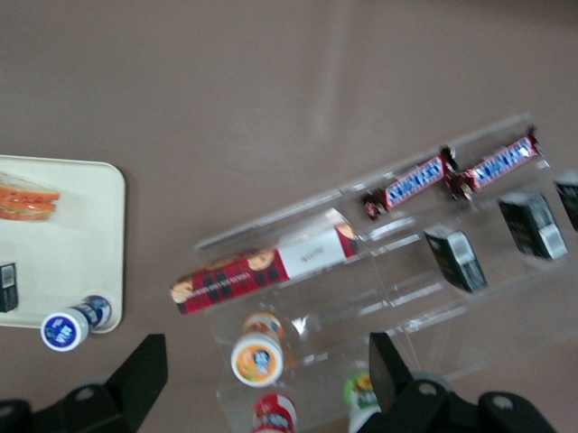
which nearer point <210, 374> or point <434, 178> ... point <434, 178>
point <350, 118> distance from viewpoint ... 515 millimeters
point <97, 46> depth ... 511 millimeters
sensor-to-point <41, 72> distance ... 516 millimeters
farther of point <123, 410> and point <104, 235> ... point <104, 235>
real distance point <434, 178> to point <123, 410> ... 457 millimeters
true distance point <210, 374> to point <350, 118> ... 456 millimeters
